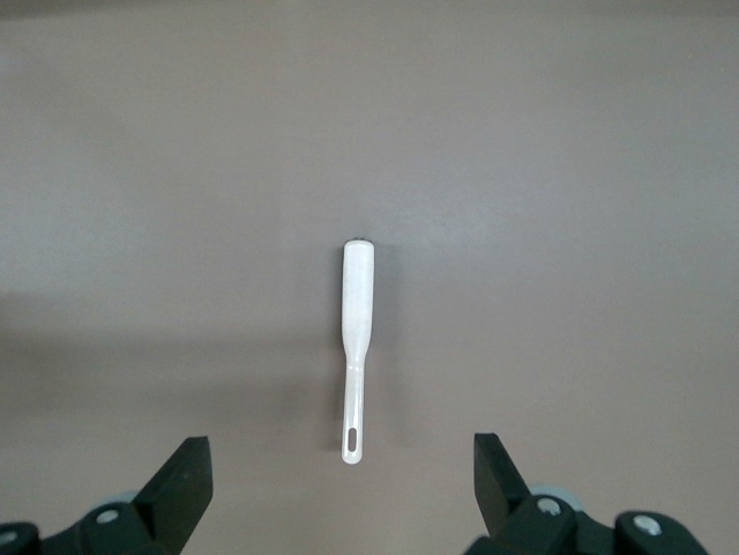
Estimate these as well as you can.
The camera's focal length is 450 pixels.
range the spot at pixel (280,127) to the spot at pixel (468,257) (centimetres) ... 31.4
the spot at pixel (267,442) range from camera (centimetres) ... 62.7
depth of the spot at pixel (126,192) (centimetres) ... 61.2
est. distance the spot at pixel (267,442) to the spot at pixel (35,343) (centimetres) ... 35.2
